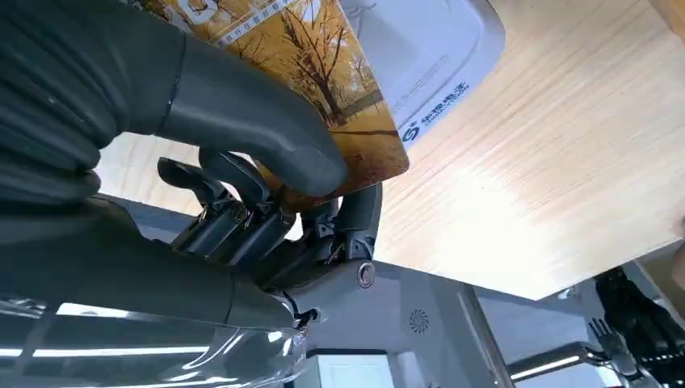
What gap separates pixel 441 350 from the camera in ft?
4.381

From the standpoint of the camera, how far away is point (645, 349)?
1.548 m

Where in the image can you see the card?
(330,73)

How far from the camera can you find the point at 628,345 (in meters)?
1.554

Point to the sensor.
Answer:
(428, 48)

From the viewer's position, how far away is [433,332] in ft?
4.503
